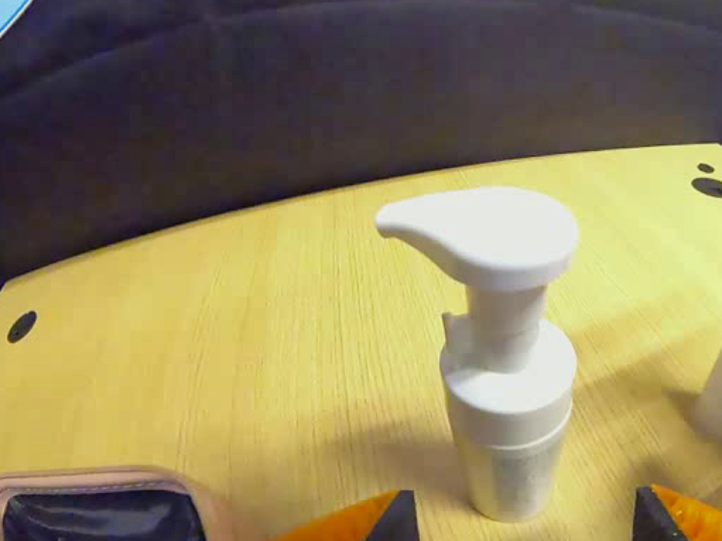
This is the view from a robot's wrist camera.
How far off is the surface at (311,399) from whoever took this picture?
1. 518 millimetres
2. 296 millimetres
2
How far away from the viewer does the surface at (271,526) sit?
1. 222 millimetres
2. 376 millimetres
1
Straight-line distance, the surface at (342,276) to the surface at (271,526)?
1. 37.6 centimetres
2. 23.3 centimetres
2
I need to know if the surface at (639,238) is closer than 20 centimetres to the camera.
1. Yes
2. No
2
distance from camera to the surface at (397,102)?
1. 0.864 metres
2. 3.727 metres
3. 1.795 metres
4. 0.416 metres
4
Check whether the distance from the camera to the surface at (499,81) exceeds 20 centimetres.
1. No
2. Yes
2
